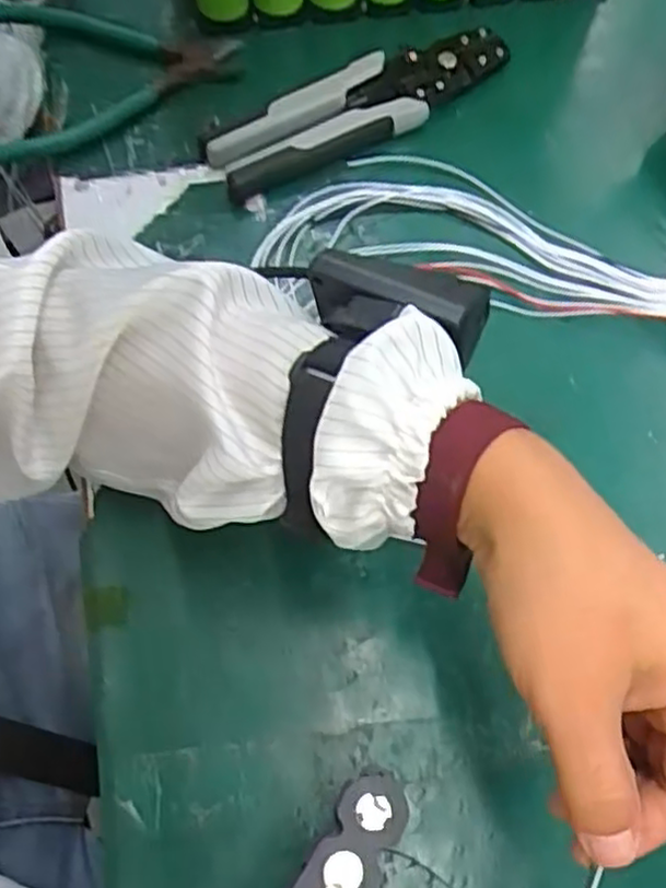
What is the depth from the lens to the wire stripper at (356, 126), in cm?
46.4
